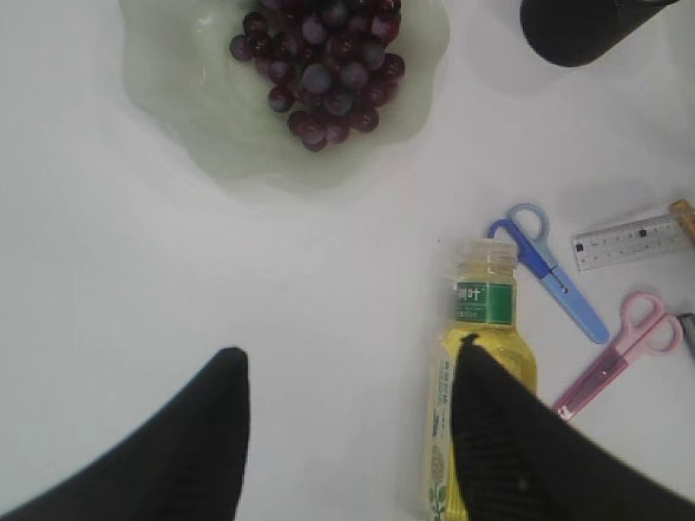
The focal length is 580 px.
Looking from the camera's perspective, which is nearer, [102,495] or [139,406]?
[102,495]

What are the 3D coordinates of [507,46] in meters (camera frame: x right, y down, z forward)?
(0.129, -0.172, 0.463)

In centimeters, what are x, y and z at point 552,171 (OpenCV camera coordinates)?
(16.2, -7.1, 45.9)

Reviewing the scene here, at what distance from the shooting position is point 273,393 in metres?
0.425

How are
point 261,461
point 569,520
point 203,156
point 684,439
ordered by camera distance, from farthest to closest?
point 684,439, point 261,461, point 203,156, point 569,520

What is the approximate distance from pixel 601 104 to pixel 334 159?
22.6 cm

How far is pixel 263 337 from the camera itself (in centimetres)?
42.7

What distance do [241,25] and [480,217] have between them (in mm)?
232

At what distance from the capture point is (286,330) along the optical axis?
1.408ft

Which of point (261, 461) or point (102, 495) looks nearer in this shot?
point (102, 495)

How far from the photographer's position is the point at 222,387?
0.099m

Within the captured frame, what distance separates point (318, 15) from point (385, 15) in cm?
4.9

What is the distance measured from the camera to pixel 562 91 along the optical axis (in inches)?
18.31

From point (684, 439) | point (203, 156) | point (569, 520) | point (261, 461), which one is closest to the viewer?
point (569, 520)

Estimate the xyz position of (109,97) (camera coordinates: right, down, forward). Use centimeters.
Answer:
(-17.7, -12.2, 42.8)

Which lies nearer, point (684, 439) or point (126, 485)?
point (126, 485)

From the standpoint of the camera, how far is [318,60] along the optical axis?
38.4cm

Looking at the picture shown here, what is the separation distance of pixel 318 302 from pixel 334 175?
9.6 cm

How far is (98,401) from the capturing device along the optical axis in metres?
0.413

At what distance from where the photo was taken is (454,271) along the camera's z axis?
44.5 cm

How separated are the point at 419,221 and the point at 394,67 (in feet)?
0.393

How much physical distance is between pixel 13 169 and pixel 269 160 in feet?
0.608

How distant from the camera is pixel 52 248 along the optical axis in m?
0.417
